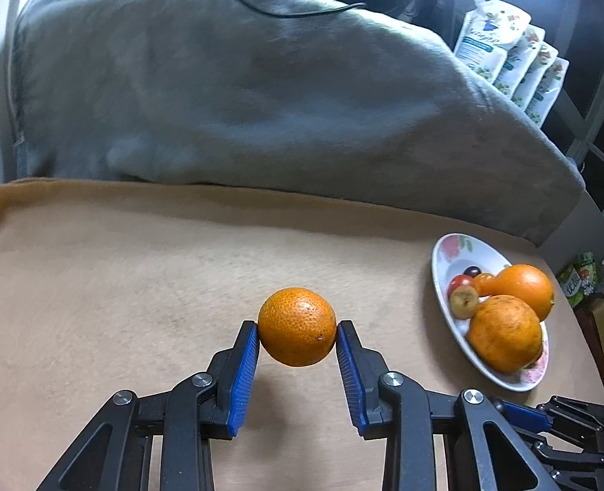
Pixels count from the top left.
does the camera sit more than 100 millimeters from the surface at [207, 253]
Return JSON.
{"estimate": true}
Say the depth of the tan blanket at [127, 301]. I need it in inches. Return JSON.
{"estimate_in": 5.8}
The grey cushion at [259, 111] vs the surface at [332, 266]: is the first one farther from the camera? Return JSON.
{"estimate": false}
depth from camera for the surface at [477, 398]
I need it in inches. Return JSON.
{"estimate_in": 2.3}
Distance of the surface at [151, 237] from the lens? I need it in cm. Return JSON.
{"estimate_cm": 18.4}
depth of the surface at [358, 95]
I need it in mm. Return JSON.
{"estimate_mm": 183}
